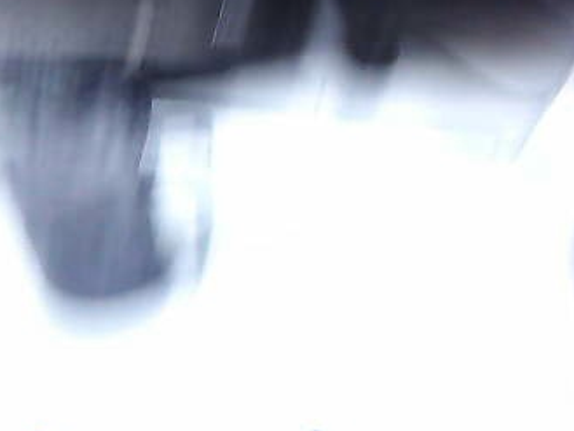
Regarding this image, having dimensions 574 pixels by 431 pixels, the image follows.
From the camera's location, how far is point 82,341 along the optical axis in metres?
0.398

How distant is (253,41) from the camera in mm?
603

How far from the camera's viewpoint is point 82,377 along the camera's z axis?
37.8cm

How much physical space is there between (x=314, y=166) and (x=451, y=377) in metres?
0.187

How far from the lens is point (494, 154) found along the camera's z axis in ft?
1.633

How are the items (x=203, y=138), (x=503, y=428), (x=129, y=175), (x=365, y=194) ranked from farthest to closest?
(x=203, y=138)
(x=365, y=194)
(x=129, y=175)
(x=503, y=428)

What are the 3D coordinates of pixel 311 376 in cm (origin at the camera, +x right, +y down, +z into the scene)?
(1.1, 7.2, 36.7)

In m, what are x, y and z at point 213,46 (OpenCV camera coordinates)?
(-0.056, -0.130, 0.599)

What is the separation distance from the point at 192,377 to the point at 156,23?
0.355m

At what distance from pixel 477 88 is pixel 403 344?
258mm

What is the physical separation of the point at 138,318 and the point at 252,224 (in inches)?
3.60

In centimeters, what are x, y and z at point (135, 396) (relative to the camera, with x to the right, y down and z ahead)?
(-6.9, 8.1, 36.6)

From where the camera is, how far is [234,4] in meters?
0.533

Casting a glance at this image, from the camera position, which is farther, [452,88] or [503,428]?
[452,88]

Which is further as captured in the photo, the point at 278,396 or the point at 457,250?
the point at 457,250

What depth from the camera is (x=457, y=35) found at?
632mm

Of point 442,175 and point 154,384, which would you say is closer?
point 154,384

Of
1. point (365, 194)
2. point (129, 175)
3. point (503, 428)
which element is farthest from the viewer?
point (365, 194)

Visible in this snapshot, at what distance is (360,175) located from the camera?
0.496m

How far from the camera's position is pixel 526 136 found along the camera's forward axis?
51.3 centimetres

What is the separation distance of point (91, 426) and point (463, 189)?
249mm

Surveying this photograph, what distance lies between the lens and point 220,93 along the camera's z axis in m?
0.594

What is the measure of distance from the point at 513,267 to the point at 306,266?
0.349 ft
